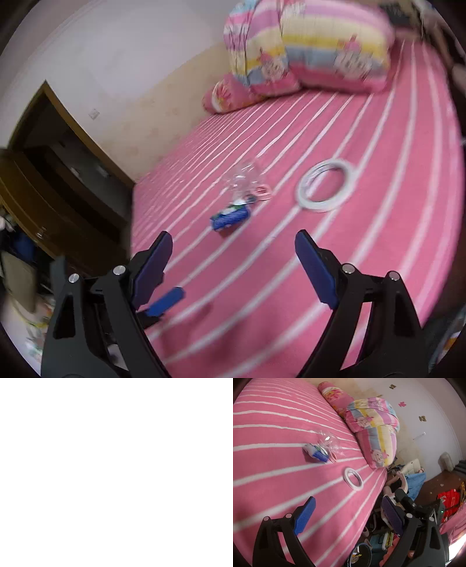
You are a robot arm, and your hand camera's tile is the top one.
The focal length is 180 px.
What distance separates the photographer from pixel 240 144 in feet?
1.80

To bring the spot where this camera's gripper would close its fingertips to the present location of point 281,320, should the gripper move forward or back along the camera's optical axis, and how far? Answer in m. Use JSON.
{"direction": "forward", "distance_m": 0.029}

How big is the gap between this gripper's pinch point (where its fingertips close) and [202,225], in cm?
26.6

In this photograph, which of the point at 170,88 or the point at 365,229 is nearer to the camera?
the point at 365,229

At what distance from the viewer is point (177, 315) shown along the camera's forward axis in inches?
9.37

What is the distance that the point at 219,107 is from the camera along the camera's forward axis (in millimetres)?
974

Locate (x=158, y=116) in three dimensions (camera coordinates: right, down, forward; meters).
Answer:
(-0.676, -0.626, 1.419)

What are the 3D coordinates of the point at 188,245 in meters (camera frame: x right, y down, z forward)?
(-0.097, 0.126, 0.361)

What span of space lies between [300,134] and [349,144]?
142 millimetres

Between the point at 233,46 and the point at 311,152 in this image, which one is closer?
the point at 311,152

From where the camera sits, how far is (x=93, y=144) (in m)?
1.19

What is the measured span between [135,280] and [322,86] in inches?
24.32

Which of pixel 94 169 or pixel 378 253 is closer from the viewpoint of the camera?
pixel 378 253

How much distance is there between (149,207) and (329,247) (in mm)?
699

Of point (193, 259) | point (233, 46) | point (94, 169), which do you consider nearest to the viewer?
point (193, 259)

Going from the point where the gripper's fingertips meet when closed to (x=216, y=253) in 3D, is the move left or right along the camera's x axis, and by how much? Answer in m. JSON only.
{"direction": "left", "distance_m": 0.034}

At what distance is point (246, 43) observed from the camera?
454 mm

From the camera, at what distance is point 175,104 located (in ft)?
4.77

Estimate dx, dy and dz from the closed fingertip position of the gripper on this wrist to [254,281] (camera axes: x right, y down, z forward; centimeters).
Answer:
(2.7, 9.1, 8.9)

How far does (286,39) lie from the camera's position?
14.62 inches

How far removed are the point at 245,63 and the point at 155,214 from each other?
0.62 metres

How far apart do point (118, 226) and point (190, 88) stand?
2306 millimetres

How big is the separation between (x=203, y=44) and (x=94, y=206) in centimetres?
266.9

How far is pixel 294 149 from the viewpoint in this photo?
368 millimetres

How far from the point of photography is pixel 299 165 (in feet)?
1.06

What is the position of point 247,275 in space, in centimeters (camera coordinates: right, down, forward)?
(1.9, 12.7, 23.3)

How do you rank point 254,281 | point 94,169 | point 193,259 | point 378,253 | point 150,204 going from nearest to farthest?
1. point 378,253
2. point 254,281
3. point 193,259
4. point 150,204
5. point 94,169
